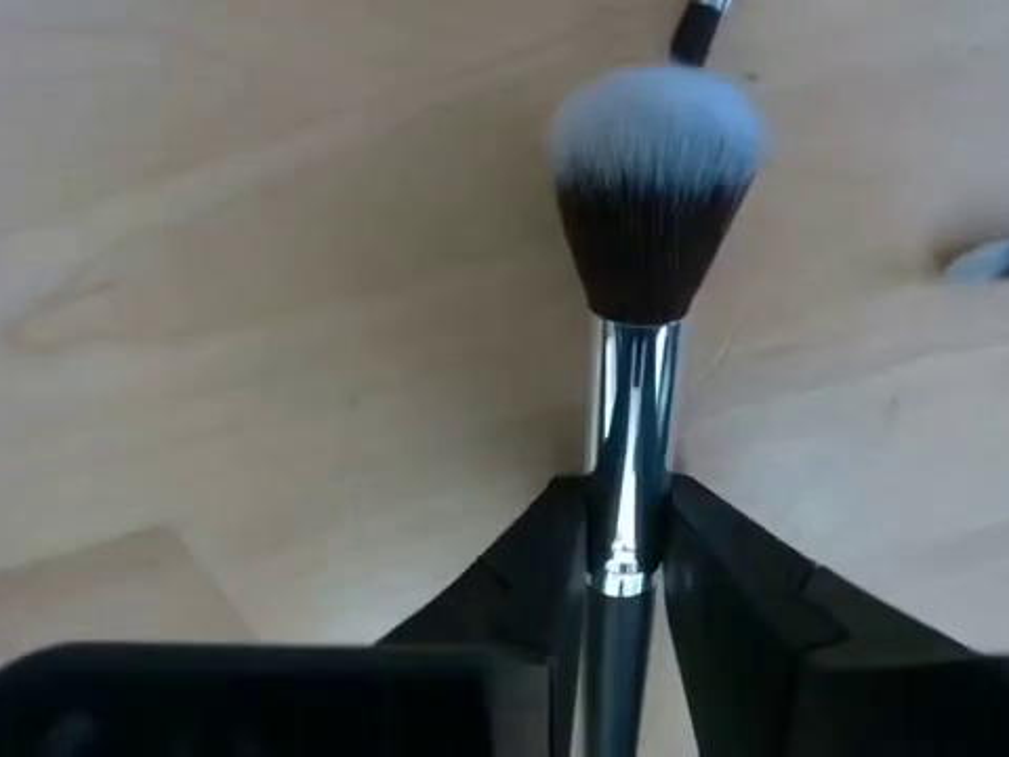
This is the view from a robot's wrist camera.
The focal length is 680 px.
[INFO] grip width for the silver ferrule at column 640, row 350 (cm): 1
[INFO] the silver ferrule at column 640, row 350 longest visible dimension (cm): 4
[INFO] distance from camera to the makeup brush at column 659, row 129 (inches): 3
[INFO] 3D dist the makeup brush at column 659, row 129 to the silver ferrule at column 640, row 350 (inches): 1
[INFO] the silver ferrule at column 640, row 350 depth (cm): 9
